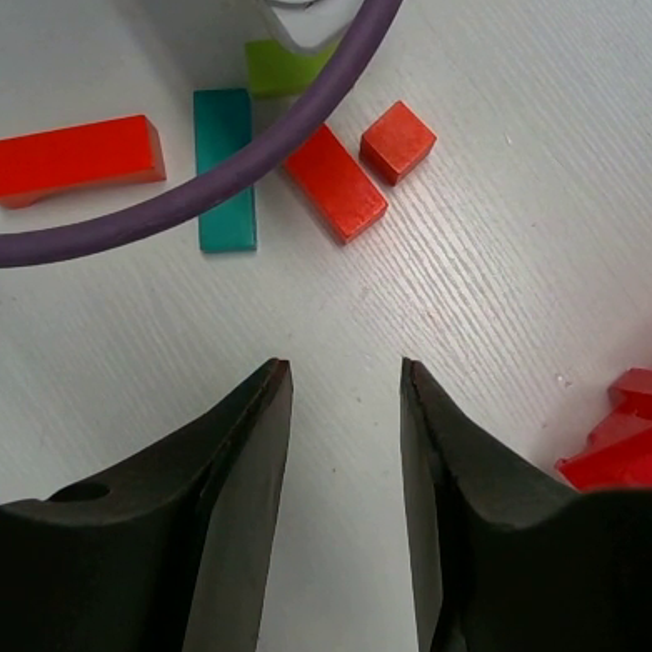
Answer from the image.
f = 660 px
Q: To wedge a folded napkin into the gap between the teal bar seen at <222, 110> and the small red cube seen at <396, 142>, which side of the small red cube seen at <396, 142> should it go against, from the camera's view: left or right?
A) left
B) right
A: A) left
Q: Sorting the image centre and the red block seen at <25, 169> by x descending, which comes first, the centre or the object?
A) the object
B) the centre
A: B) the centre
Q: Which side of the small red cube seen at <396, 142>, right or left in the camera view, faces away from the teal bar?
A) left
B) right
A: B) right
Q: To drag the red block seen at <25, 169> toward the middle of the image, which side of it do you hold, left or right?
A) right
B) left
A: A) right
